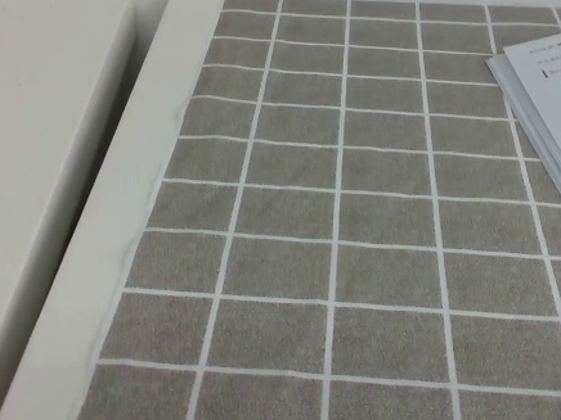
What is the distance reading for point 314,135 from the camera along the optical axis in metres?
0.433

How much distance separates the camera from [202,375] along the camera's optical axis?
30.2 cm

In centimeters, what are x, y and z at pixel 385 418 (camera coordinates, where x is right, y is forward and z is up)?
(3.9, 28.7, -7.8)

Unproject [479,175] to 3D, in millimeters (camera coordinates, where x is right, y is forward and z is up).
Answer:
(104, 404, 18)

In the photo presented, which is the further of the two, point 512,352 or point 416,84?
point 416,84

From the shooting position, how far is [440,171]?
1.336 feet

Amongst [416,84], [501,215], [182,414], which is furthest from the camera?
[416,84]

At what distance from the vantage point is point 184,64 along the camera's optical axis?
1.618ft

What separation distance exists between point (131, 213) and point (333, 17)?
242 mm

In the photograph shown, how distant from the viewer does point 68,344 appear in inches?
12.42

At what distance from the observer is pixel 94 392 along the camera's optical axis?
29.7cm

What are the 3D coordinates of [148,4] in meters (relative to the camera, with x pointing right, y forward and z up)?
(-0.097, 0.586, 0.152)

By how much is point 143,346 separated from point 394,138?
191 millimetres

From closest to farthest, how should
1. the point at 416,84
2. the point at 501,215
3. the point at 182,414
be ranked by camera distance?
1. the point at 182,414
2. the point at 501,215
3. the point at 416,84

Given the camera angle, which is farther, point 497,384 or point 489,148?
point 489,148

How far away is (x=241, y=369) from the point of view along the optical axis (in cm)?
30.5

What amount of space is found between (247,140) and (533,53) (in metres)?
0.198

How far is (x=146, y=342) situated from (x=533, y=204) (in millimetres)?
202

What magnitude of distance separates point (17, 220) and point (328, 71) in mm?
212

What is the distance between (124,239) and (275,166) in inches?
3.59

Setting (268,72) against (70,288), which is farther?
(268,72)

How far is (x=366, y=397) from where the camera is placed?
0.965 feet

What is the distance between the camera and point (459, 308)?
33.0 centimetres
